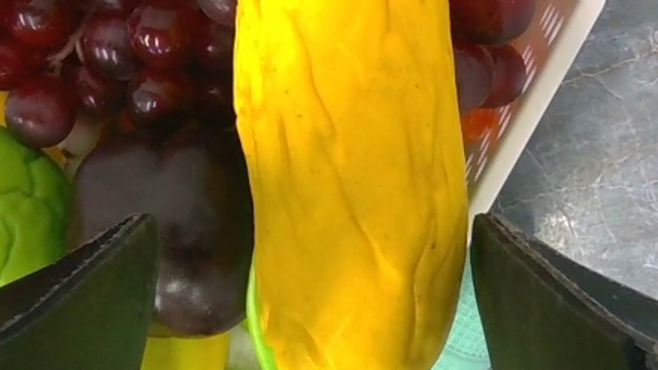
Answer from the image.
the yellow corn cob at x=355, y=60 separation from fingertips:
4.3cm
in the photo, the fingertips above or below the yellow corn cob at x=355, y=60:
below
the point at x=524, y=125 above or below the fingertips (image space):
above
